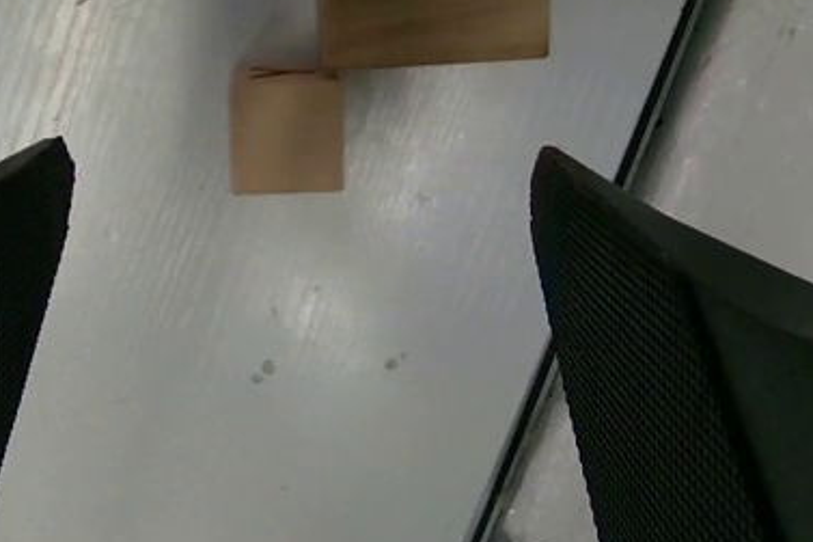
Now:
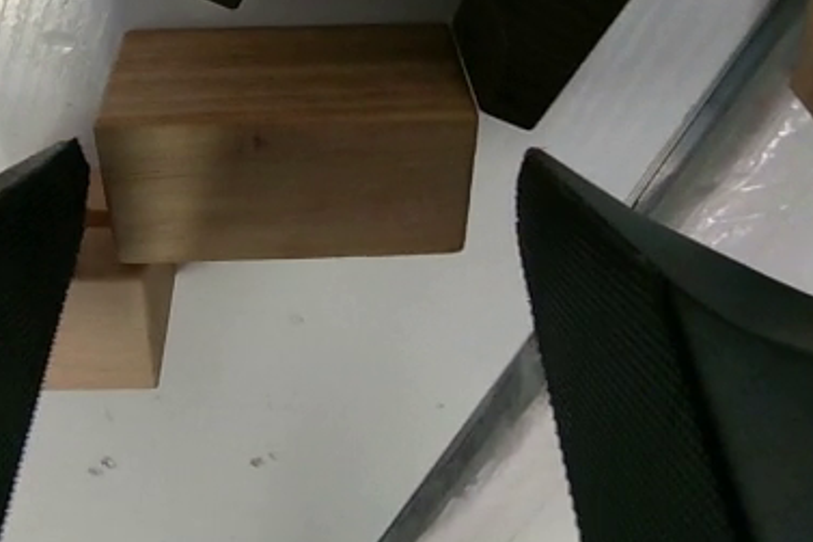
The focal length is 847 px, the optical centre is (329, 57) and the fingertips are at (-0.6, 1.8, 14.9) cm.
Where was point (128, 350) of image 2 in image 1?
[328, 143]
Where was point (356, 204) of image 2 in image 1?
[481, 15]
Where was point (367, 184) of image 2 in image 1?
out of view
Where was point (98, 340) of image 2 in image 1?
[307, 134]
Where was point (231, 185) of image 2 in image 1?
[403, 2]
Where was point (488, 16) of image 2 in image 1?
out of view
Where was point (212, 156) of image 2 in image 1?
out of view
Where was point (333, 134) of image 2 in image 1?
out of view
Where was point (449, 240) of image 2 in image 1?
[539, 47]
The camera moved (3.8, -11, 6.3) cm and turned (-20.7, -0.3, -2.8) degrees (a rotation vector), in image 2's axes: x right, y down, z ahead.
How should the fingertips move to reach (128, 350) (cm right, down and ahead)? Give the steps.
Match in image 1: (328, 143)
Lens distortion: small
Corrected for the turn = (328, 143) rotated by (20.7, 0.3, 2.8) degrees = (336, -168)
Parallax in y = -168 - 350 = -518 px
Pixels from centre = -168 - 57 = -225 px
Depth = (focal length * move down - pixels from centre * move ahead) / parallax = (847 * (-11) - (-225) * 6.3) / (-518) = (-9317 - (-1417.5)) / (-518) = -7899.5 / (-518) = 15.2 cm
Right of the camera = (x - centre x) * depth / focal length = (128 - 329) * 15.2 / 847 = -3.6 cm
Down from the camera = (y - centre y) * depth / focal length = (350 - 57) * 15.2 / 847 = 5.3 cm
From the fingertips = (right, down, depth) - fingertips = (-3.6, 5.3, 15.2) - (-0.6, 1.8, 14.9) = (-3.0, 3.5, 0.3) cm
Between the fingers? no
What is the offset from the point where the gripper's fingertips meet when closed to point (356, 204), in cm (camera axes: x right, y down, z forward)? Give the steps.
Match in image 1: (481, 15)
Lens distortion: small
Corrected for the turn = (481, 15) rotated by (20.7, 0.3, 2.8) degrees = (509, -303)
Parallax in y = -303 - 204 = -507 px
Pixels from centre = -303 - 57 = -360 px
Depth = (focal length * move down - pixels from centre * move ahead) / parallax = (847 * (-11) - (-360) * 6.3) / (-507) = (-9317 - (-2268)) / (-507) = -7049 / (-507) = 13.9 cm
Right of the camera = (x - centre x) * depth / focal length = (356 - 329) * 13.9 / 847 = 0.4 cm
Down from the camera = (y - centre y) * depth / focal length = (204 - 57) * 13.9 / 847 = 2.4 cm
From the fingertips = (right, down, depth) - fingertips = (0.4, 2.4, 13.9) - (-0.6, 1.8, 14.9) = (1.0, 0.6, -1.0) cm
Between the fingers? yes
